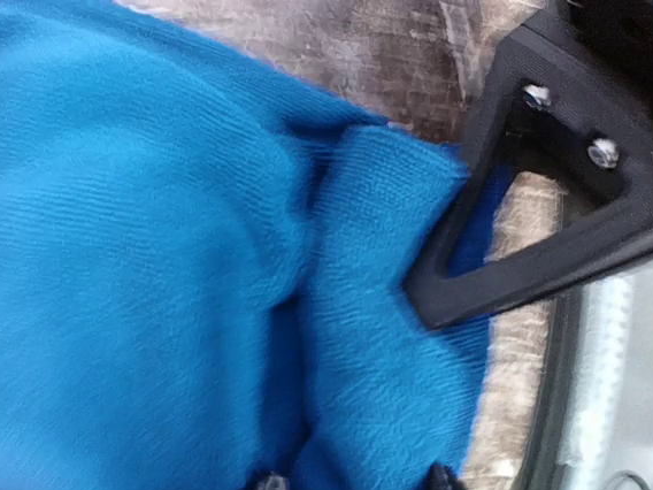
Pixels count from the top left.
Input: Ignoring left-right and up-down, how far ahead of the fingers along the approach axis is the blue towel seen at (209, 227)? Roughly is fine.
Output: around 2 centimetres
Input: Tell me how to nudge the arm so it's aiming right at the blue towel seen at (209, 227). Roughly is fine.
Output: left 3 centimetres; up 6 centimetres
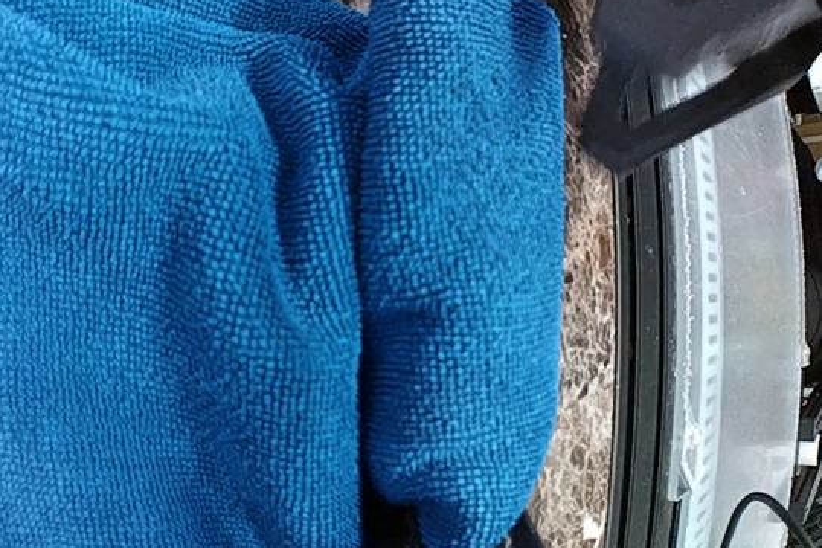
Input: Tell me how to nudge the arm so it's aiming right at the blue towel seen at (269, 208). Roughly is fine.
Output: left 3 centimetres; up 6 centimetres
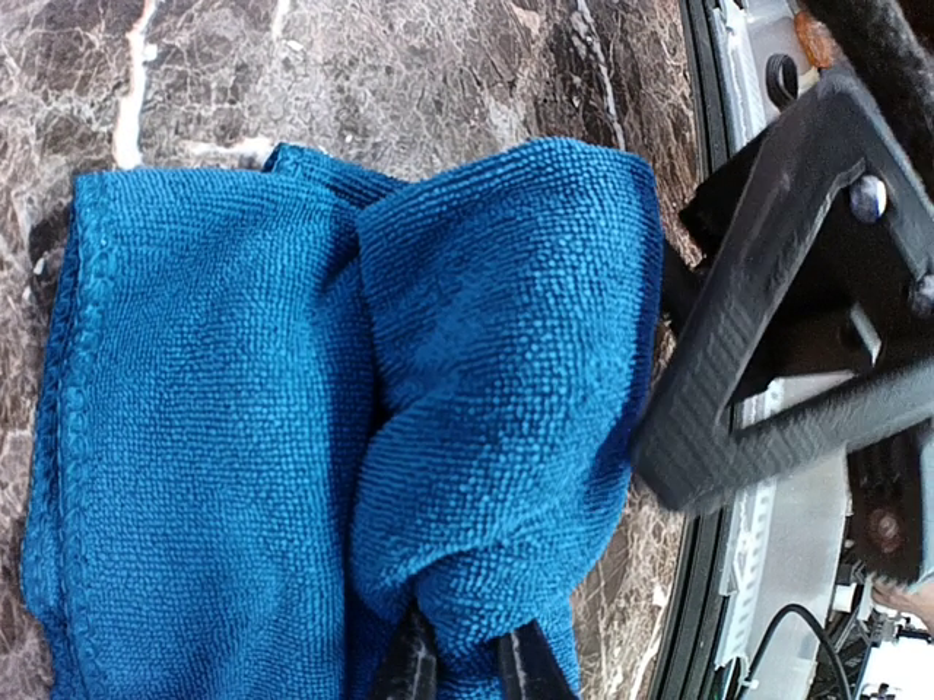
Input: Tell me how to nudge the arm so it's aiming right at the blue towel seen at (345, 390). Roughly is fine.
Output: left 2 centimetres; up 4 centimetres
